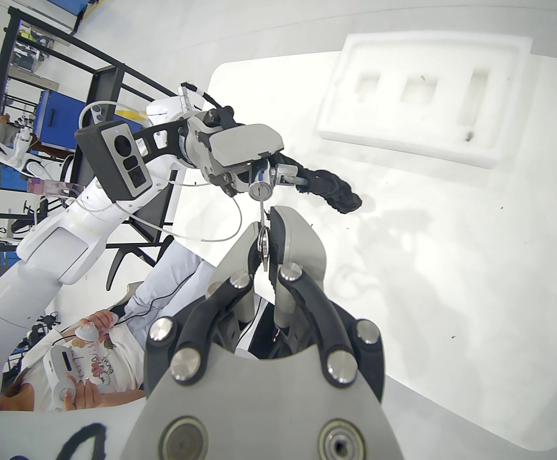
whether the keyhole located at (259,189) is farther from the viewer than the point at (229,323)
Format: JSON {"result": true}
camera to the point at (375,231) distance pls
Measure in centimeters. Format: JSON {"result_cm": 40.0}
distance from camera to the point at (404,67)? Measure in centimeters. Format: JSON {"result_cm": 35.6}
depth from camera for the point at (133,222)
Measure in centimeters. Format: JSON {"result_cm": 127.1}
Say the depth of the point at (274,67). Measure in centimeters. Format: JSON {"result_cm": 53.7}
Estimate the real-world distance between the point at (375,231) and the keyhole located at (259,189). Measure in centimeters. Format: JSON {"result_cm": 32.1}
